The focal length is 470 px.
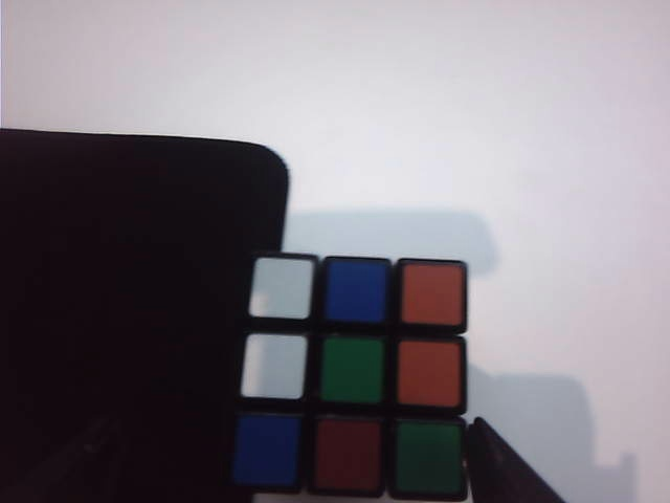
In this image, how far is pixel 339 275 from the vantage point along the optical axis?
12.1cm

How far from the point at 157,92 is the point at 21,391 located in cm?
12.4

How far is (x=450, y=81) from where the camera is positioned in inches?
7.68

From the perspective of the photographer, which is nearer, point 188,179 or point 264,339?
point 264,339

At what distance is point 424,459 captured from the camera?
111mm

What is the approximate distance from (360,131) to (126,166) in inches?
3.66

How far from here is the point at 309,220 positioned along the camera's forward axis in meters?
0.184

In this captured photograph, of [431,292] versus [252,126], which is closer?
[431,292]

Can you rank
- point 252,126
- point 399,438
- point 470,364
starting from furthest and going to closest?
point 252,126 → point 470,364 → point 399,438

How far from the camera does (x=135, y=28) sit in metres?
0.203

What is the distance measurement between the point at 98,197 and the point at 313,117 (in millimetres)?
89

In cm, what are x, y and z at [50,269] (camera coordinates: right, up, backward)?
(-10.8, -0.7, -17.8)

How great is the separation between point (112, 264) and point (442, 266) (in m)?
0.125

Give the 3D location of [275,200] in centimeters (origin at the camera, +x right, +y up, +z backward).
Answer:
(-2.5, 1.9, -18.3)

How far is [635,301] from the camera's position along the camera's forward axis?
176 millimetres

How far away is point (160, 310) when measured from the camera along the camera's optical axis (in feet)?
0.572

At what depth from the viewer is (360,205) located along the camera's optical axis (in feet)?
0.607

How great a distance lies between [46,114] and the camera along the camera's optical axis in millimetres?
195

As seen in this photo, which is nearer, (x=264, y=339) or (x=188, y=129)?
(x=264, y=339)

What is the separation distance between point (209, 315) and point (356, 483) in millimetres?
87

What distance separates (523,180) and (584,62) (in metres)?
0.058

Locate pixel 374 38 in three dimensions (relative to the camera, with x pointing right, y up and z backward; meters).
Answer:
(0.014, 0.088, -0.200)

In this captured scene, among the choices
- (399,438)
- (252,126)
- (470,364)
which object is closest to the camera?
(399,438)
